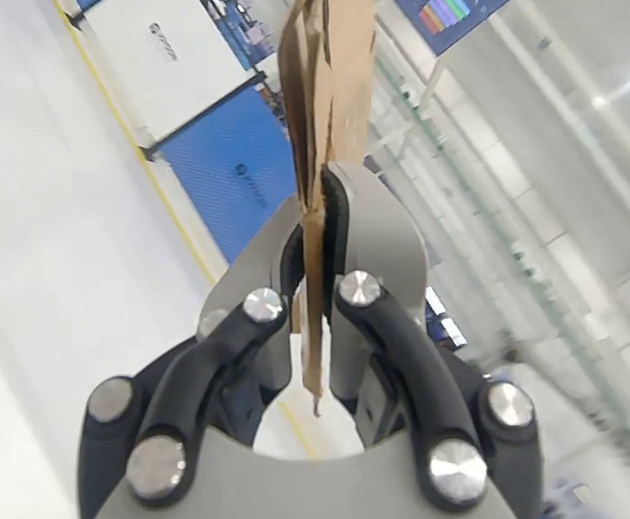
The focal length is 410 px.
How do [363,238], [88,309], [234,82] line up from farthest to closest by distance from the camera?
[234,82], [88,309], [363,238]

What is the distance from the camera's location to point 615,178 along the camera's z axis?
383.5cm

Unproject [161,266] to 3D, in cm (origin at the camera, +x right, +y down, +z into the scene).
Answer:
(-100.6, 5.1, 275.9)

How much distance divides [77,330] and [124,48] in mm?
2758

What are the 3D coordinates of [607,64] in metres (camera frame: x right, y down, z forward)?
(2.663, -1.737, 3.448)

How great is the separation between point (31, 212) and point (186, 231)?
161.8 centimetres

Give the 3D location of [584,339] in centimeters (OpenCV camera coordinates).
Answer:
(299.0, 87.0, 469.2)

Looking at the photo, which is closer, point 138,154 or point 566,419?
point 138,154

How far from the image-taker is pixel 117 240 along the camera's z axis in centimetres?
242.7

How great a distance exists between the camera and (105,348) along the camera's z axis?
1910 mm

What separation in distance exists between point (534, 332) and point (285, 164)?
3.73 meters

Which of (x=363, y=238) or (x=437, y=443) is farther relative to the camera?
(x=363, y=238)

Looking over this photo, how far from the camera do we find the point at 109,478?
0.220ft

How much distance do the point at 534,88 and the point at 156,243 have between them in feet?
12.71

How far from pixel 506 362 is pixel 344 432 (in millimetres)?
2770

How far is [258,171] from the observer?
127.38 inches

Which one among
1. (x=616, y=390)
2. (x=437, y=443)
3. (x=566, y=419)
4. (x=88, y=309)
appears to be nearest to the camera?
(x=437, y=443)

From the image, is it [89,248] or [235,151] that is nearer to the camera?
[89,248]

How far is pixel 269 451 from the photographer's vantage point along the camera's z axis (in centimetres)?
276.6

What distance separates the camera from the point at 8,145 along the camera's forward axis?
75.31 inches

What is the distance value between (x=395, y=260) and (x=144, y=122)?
382.2 cm

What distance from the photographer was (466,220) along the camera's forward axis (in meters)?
4.99

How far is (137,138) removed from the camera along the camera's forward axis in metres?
3.44
